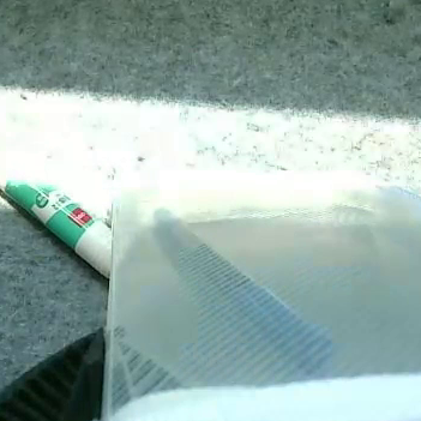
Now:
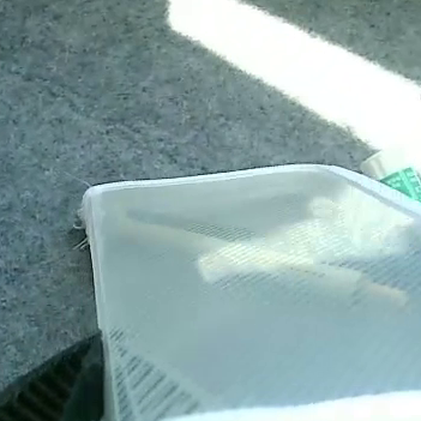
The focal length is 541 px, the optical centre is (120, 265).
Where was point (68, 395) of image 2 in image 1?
on the gripper
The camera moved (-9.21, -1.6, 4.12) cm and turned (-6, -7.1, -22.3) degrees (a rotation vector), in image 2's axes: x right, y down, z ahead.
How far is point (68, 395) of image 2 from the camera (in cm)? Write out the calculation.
Match in image 1: it moves with the camera, so can't triangulate
Depth by eye: about 11.5 cm
